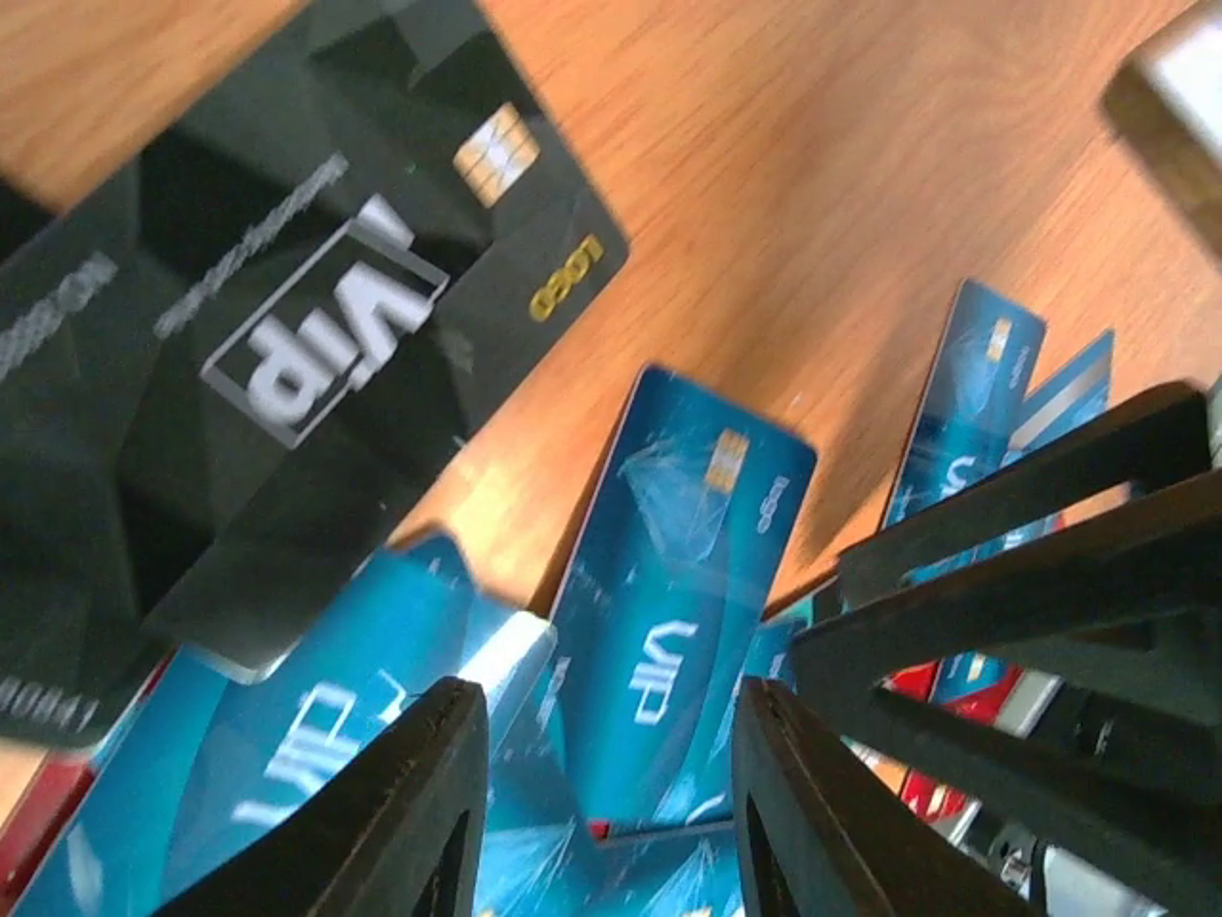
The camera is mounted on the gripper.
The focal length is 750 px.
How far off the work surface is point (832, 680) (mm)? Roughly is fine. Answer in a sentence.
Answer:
It's 37 millimeters up.
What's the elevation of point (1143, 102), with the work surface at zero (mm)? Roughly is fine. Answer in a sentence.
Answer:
Its height is 41 millimeters.
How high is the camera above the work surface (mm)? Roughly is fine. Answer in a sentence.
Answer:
The camera is at 98 millimeters.
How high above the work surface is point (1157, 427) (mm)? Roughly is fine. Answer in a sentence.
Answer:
It's 53 millimeters up.
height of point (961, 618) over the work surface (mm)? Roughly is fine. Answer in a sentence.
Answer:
Its height is 53 millimeters.
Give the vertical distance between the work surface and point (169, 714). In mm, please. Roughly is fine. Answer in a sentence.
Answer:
Its height is 0 millimeters.
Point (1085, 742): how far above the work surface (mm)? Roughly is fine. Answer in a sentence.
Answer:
It's 16 millimeters up.
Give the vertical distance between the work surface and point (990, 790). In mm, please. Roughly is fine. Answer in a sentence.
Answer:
Its height is 62 millimeters.
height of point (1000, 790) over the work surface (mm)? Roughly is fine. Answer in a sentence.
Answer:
It's 63 millimeters up.
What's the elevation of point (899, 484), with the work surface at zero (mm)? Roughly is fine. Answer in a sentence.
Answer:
Its height is 0 millimeters.
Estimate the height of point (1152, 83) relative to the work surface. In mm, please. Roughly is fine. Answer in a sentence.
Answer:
It's 44 millimeters up.
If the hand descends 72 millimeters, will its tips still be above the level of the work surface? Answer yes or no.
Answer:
No
